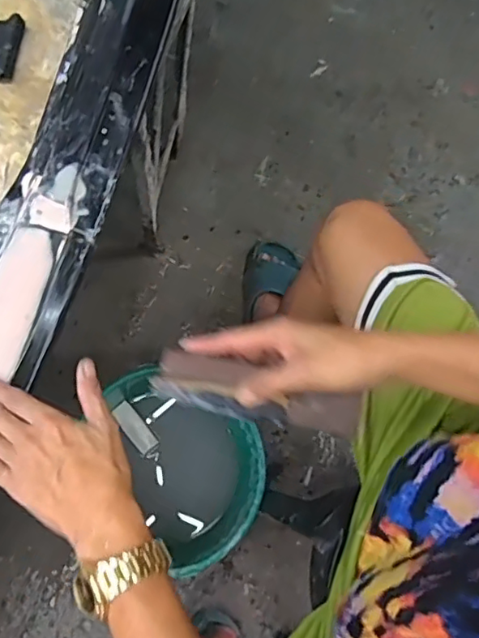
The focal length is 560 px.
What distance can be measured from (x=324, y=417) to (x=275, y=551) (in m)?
0.678

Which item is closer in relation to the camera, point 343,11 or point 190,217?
point 190,217

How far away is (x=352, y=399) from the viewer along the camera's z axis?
0.448 metres

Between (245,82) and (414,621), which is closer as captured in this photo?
(414,621)

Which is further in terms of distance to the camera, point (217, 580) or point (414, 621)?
point (217, 580)

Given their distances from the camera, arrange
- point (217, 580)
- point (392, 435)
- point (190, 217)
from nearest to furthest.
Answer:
point (392, 435) → point (217, 580) → point (190, 217)

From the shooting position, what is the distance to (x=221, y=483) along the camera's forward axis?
38.08 inches

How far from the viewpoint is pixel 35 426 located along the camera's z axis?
430mm

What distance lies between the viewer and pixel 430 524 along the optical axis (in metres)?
0.456

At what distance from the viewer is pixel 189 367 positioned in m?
0.476

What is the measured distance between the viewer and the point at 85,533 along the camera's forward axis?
39.6 cm

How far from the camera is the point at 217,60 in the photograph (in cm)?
124.6

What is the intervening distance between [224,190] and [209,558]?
2.402 ft

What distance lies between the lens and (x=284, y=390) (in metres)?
0.444

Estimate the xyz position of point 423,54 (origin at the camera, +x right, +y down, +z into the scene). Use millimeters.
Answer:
(425, -628, 1369)

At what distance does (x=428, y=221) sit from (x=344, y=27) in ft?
1.710

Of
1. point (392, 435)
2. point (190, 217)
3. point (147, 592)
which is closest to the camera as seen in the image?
point (147, 592)

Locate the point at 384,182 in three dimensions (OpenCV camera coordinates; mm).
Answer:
(304, -297, 1253)

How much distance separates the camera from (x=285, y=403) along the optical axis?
18.00 inches

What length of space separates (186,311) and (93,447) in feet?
2.338

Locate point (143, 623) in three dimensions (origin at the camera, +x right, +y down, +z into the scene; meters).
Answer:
(-0.062, 0.190, 0.357)

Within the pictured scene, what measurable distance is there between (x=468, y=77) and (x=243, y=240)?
0.663 meters

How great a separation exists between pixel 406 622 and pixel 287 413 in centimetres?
15.5
